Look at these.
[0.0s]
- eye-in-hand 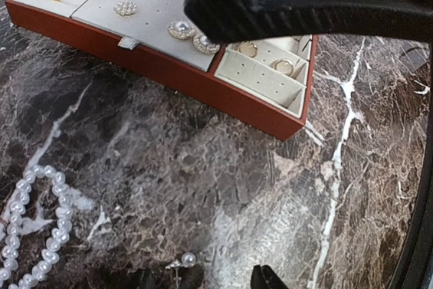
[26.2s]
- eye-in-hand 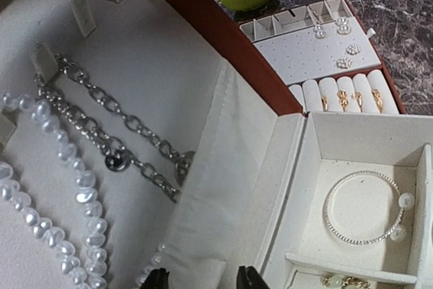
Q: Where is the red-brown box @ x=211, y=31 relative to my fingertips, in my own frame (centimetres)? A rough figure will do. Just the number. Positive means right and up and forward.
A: (0, 9, 8)
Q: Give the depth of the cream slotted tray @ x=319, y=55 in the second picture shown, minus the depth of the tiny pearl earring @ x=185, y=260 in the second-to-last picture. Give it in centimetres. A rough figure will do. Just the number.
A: 12
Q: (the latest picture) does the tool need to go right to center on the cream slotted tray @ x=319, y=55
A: yep
